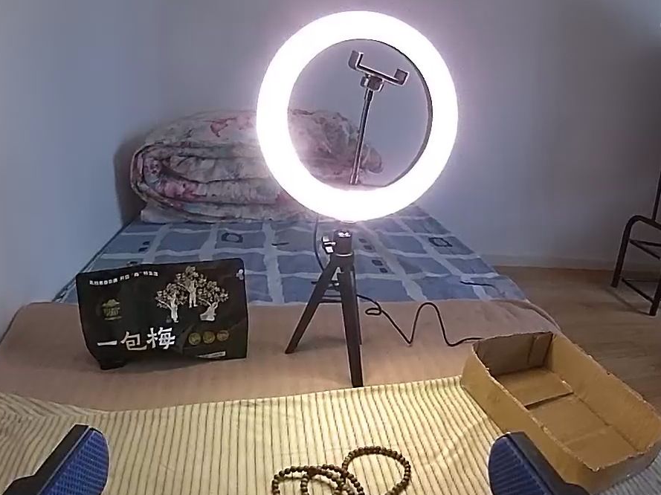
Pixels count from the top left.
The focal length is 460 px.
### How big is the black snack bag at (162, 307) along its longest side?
23.2 centimeters

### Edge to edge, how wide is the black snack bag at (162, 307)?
12.7 centimeters

